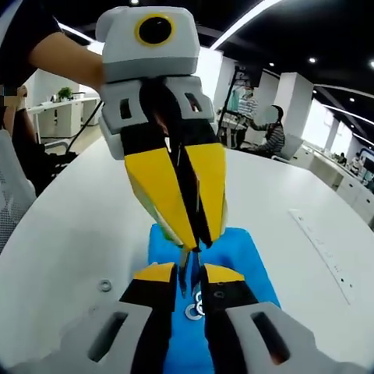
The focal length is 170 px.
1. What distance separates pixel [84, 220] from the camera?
approximately 0.22 m
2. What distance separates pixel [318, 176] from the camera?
approximately 2.30 m
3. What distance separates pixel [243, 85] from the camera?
approximately 1.53 m
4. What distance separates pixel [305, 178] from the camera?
approximately 0.69 m
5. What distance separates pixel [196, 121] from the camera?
approximately 0.09 m
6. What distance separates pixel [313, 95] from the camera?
approximately 3.30 m
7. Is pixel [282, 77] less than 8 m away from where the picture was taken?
yep
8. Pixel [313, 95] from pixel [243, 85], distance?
approximately 4.01 m
